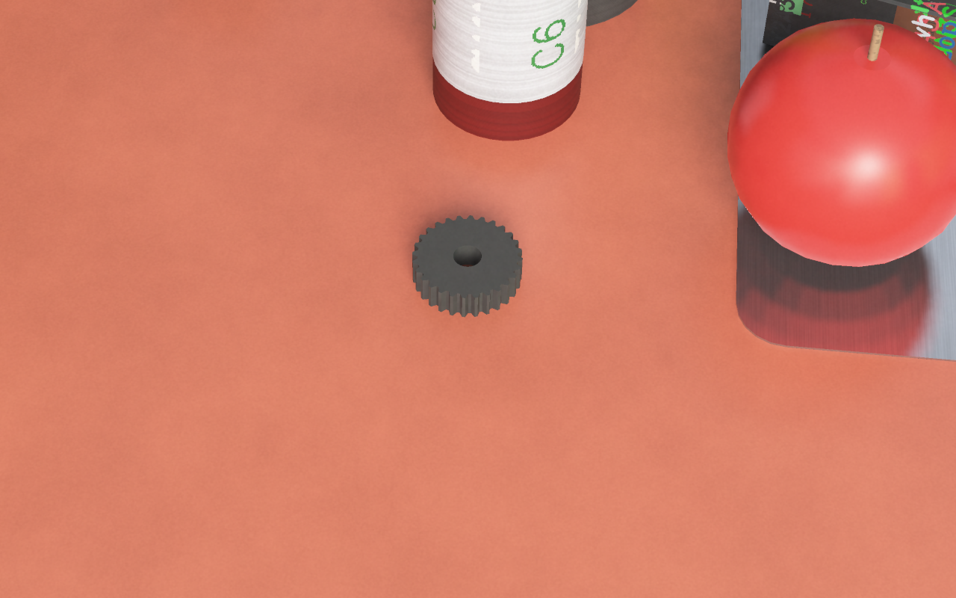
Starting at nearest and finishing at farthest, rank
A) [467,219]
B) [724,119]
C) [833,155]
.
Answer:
[833,155], [467,219], [724,119]

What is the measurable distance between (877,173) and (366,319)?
13.7 cm

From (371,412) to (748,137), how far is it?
0.119 metres

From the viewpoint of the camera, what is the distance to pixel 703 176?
1.821 ft

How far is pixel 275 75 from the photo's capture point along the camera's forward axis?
0.579 m

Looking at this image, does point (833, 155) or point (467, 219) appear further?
point (467, 219)

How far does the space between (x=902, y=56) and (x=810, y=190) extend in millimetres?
42

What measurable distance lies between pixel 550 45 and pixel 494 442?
0.115 metres

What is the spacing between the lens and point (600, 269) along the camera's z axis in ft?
1.745

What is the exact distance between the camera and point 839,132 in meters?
0.490

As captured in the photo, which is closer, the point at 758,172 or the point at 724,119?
the point at 758,172

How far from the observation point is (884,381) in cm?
50.9

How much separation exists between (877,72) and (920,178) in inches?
1.13

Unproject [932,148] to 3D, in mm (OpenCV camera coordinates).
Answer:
(113, -38, 492)

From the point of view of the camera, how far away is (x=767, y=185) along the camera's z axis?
0.504 meters

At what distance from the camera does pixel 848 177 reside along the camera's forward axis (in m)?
0.491

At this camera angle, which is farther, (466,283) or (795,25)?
(795,25)

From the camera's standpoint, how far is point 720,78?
22.88 inches

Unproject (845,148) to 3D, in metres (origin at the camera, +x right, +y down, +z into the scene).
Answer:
(0.091, -0.037, 0.490)

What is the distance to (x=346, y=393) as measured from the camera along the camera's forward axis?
503 millimetres

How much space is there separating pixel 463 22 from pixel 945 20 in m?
0.138

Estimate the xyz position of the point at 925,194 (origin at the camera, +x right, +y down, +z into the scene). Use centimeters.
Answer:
(11.3, -2.6, 49.5)

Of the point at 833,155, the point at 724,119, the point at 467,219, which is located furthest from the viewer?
the point at 724,119
